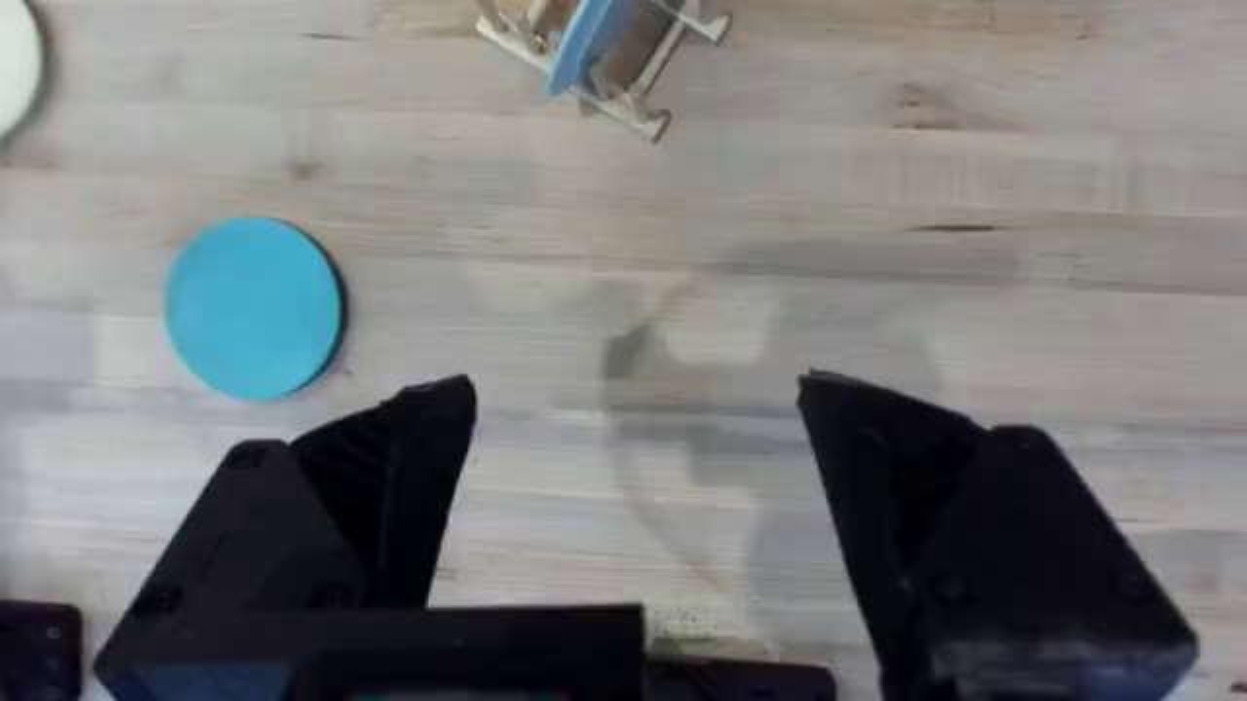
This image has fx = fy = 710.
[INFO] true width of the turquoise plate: 4.8 inches.
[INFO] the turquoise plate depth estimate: 17.8 inches.
